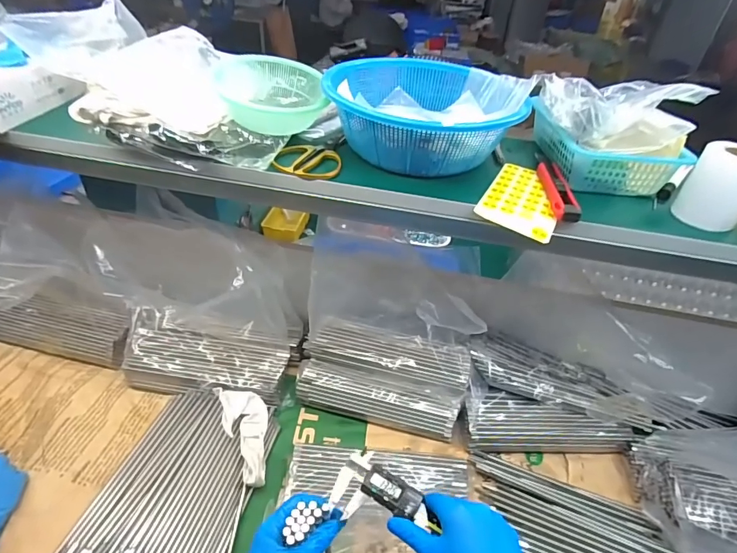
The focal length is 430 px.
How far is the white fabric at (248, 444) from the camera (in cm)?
70.5
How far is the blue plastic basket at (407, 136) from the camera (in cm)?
61.6
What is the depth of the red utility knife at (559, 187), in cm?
57.0
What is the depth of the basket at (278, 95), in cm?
62.9
